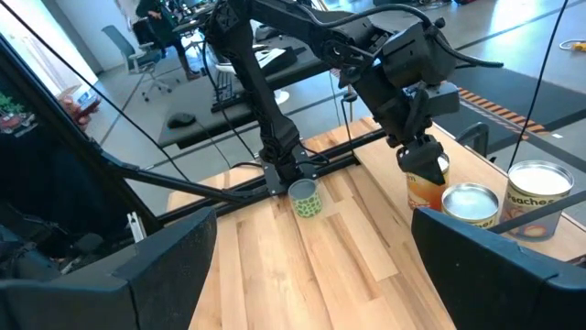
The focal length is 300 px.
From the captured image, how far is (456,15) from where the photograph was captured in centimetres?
363.0

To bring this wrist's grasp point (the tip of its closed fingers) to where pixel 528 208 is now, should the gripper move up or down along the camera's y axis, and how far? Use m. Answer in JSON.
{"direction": "down", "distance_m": 0.037}

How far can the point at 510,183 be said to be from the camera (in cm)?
41.0

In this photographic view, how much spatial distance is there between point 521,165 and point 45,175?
0.95 metres

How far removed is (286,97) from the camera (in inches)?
117.51

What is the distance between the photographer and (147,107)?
12.493 feet

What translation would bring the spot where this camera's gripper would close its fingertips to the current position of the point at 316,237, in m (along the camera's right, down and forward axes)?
(0.044, 0.126, 0.497)

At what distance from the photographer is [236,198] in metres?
0.73

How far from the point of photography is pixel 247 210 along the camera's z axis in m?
0.73

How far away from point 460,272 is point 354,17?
1.265 ft

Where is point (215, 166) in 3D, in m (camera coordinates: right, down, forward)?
(-0.605, -0.005, 2.437)

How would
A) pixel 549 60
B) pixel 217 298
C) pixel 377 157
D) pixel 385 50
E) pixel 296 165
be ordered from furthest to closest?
pixel 549 60
pixel 296 165
pixel 377 157
pixel 217 298
pixel 385 50

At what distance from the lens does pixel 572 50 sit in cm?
232.0

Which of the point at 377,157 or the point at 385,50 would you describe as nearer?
the point at 385,50

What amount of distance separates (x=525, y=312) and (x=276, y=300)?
0.51 metres

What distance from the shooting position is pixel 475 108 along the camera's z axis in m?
2.12

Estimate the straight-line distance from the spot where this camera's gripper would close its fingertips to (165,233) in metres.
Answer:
0.05

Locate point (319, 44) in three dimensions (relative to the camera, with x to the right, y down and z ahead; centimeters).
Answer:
(4.2, -17.2, 41.6)

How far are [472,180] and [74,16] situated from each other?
19.659 feet

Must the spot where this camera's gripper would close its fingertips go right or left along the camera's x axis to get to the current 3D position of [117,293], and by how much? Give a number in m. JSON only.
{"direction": "left", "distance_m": 0.042}

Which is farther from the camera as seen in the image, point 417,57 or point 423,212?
point 417,57

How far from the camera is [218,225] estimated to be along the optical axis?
719 mm

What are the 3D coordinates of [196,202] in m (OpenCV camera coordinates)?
(-0.245, 0.093, 0.782)

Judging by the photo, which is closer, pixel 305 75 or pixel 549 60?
pixel 305 75

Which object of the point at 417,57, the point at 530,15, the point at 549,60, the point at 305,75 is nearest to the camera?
the point at 417,57

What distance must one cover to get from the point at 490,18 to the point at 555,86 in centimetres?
164.5

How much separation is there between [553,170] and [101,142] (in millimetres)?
4112
